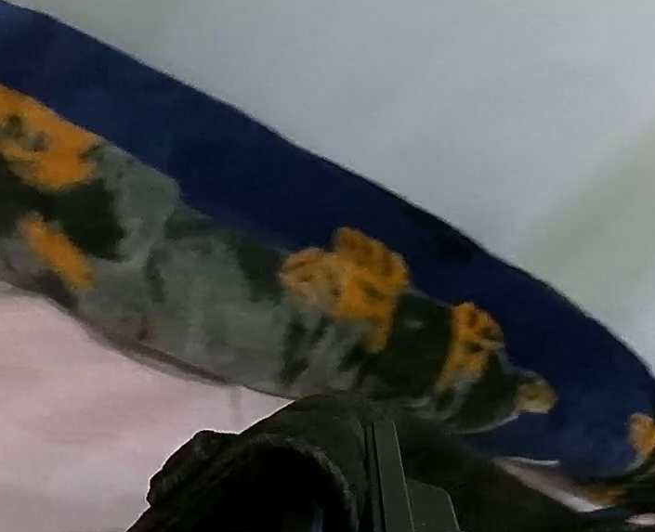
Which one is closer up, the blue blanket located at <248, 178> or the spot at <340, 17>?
The blue blanket located at <248, 178>
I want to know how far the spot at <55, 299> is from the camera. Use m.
0.239 m
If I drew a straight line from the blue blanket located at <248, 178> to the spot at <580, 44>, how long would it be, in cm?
27.8 cm
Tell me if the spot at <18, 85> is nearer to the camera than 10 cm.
No
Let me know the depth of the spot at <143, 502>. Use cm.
21.6 cm
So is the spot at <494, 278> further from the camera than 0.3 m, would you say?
Yes
